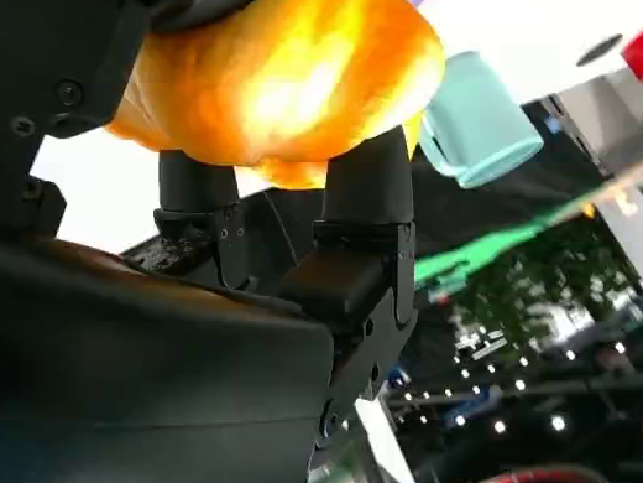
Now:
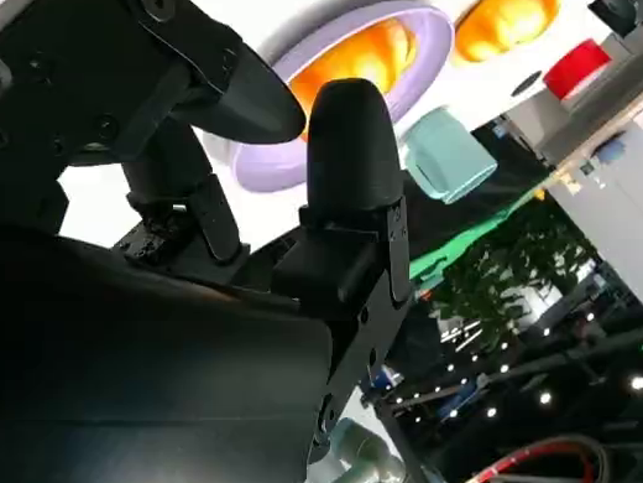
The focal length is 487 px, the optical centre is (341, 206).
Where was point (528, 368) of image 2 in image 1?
[545, 389]
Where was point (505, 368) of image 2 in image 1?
[520, 385]
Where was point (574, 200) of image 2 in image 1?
[625, 222]
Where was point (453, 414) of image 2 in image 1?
[459, 420]
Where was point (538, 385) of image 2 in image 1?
[552, 408]
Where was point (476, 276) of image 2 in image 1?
[504, 286]
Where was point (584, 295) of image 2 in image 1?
[617, 325]
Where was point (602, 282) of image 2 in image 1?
[640, 316]
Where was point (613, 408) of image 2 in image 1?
[629, 448]
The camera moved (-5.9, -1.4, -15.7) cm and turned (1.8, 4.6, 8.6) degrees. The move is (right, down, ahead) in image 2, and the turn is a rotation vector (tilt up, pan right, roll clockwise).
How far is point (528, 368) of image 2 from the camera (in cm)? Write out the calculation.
In image 1: (545, 389)
Lens distortion: small
With the camera's turn undone = (545, 389) rotated by (-1.8, -4.6, -8.6) degrees = (528, 371)
Parallax in y = 371 − 368 = 3 px, too small to triangulate
Estimated depth ≈ 490.6 cm
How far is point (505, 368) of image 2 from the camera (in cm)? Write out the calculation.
In image 1: (520, 385)
Lens distortion: small
With the camera's turn undone = (520, 385) rotated by (-1.8, -4.6, -8.6) degrees = (504, 372)
Parallax in y = 372 − 368 = 4 px, too small to triangulate
Estimated depth ≈ 501.3 cm
